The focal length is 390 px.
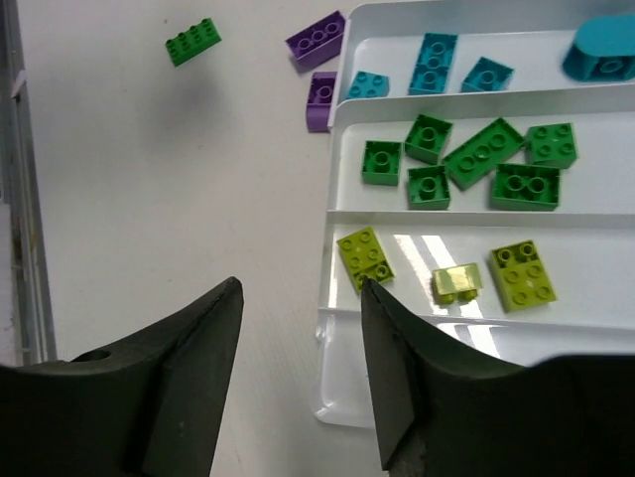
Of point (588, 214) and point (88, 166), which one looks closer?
point (588, 214)

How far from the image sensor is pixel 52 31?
0.531 m

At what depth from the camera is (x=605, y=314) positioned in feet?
0.927

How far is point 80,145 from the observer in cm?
45.5

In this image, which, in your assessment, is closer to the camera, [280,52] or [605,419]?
[605,419]

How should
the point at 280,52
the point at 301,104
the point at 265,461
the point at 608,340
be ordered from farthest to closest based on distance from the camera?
1. the point at 280,52
2. the point at 301,104
3. the point at 265,461
4. the point at 608,340

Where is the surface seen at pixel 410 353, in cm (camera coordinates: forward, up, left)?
(8.1, -2.3, -1.9)

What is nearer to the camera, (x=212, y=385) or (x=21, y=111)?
(x=212, y=385)

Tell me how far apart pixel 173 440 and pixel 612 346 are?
1.024ft

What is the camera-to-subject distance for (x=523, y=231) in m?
0.311

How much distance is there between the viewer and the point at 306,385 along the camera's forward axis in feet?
1.047

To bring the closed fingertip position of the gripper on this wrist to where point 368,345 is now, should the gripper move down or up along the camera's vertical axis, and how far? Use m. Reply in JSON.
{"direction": "down", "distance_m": 0.018}

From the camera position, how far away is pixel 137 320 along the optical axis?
37.2cm

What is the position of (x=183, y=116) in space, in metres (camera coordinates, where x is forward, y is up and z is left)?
(0.432, 0.142, 0.151)

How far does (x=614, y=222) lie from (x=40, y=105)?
63.4 centimetres

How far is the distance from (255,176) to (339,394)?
0.218 m

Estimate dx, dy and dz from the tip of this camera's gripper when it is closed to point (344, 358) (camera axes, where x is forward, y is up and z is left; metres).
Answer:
(0.167, -0.076, -0.028)

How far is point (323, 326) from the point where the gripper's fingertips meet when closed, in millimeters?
184

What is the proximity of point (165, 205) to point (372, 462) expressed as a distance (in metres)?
0.308

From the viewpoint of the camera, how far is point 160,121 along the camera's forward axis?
438 millimetres

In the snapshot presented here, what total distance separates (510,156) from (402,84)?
12.5 cm

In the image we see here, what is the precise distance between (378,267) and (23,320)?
376mm

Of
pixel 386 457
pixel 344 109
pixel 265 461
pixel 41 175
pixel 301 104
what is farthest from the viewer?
pixel 41 175

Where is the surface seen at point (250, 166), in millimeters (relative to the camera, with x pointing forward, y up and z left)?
(392, 79, 68)

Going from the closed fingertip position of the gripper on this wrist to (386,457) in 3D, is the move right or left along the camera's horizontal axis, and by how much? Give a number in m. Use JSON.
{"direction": "right", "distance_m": 0.025}

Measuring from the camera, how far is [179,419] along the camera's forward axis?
8.8 centimetres

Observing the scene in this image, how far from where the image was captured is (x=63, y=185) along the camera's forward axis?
1.454 ft
